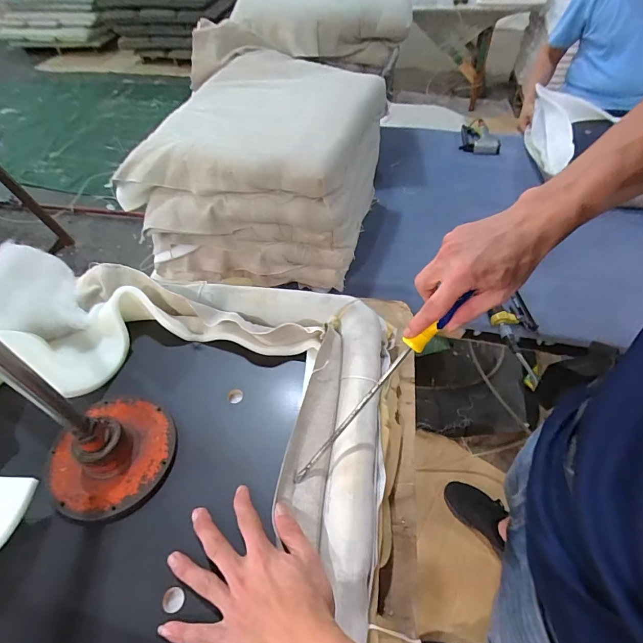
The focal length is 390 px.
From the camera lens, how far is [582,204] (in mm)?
336

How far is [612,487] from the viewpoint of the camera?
294mm

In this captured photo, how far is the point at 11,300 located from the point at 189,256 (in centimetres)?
51.3

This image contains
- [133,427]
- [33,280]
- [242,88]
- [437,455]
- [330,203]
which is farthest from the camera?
[437,455]

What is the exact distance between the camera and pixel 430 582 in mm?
1052

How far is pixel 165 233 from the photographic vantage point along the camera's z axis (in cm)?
94.4

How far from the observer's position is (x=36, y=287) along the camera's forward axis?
0.53 meters

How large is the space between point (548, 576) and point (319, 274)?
76.2 centimetres

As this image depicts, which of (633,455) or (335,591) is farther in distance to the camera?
(335,591)

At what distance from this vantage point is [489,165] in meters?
1.43

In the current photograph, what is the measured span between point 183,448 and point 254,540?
149 mm

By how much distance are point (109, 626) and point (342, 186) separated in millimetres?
764

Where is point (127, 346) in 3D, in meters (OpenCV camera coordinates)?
(-0.275, 0.036, 0.559)

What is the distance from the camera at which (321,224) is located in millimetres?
851

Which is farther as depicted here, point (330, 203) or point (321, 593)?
point (330, 203)

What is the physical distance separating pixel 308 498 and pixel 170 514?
15.1 centimetres

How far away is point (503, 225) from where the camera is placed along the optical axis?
35.7cm

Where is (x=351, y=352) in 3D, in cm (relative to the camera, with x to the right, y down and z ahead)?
(4.0, 4.3, 53.3)

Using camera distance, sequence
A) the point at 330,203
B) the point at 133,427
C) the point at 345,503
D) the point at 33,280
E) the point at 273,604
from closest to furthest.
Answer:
the point at 273,604 < the point at 345,503 < the point at 133,427 < the point at 33,280 < the point at 330,203

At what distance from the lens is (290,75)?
102.9 cm

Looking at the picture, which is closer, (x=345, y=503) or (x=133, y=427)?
(x=345, y=503)

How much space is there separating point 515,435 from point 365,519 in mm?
1085

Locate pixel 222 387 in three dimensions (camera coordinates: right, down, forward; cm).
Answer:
(-13.3, 8.8, 52.6)
